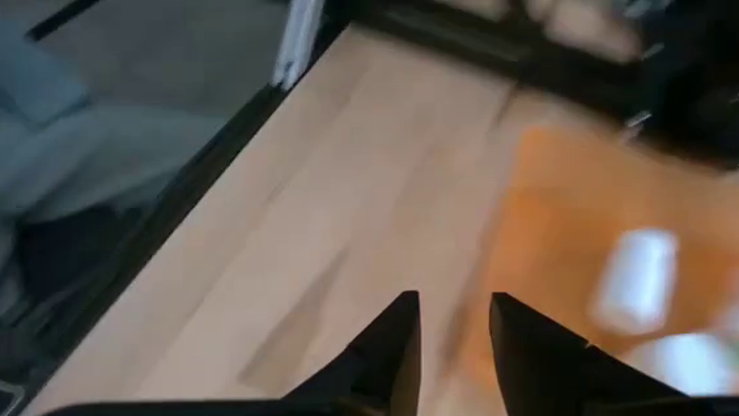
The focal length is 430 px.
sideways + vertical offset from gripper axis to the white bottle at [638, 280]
13.5 centimetres right and 7.1 centimetres down
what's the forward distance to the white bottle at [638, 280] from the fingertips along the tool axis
approx. 15.6 centimetres
